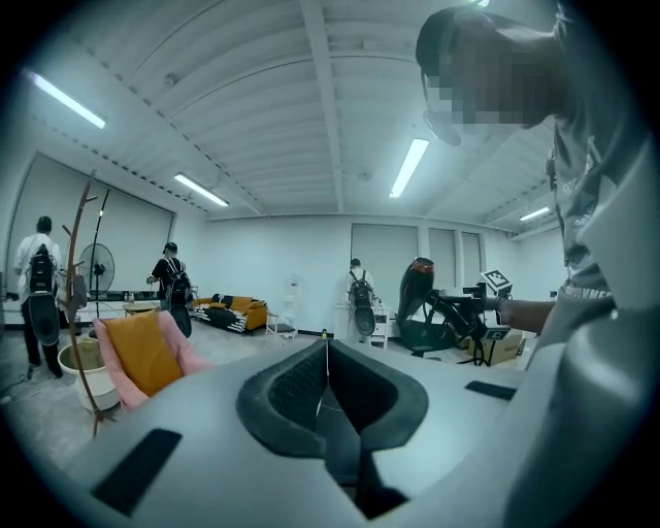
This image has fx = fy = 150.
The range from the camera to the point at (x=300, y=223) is 11.7 ft.
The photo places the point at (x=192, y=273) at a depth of 10.9 ft.
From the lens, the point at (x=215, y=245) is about 12.2 ft away.
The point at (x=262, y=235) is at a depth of 11.9 ft.
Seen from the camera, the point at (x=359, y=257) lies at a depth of 11.2 ft.
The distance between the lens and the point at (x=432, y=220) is 10.9 ft.
